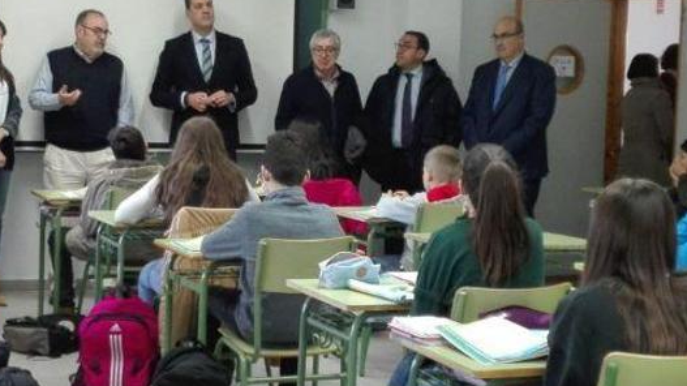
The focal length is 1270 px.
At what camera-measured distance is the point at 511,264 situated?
150 inches

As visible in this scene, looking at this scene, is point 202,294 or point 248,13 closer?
point 202,294

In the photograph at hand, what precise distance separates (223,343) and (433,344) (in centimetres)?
207

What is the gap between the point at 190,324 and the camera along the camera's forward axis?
526 centimetres

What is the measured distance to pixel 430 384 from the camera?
342cm

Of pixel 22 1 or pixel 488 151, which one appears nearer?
pixel 488 151

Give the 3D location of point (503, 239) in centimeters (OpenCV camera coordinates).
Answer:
(47, 14, 379)

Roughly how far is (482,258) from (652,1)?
295 inches

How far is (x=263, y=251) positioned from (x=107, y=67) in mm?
3838

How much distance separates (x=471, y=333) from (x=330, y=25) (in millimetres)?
5962

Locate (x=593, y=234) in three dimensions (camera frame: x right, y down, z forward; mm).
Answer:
(585, 96, 3027)

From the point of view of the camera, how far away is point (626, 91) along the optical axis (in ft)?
32.5

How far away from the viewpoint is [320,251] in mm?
4595

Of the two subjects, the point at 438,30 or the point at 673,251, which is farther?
the point at 438,30

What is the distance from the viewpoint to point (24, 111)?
8011 millimetres

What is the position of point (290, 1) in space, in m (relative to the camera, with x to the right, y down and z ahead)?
(-0.36, -1.30, 8.64)

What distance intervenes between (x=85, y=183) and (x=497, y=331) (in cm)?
519

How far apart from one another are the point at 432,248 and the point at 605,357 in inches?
44.7

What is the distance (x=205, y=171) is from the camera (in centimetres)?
545

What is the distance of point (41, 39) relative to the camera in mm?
7998

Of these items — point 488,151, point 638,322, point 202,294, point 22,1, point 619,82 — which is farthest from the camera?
point 619,82

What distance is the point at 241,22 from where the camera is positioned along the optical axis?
28.0 feet

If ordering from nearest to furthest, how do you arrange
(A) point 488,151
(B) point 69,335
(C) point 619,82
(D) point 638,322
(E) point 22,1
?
1. (D) point 638,322
2. (A) point 488,151
3. (B) point 69,335
4. (E) point 22,1
5. (C) point 619,82
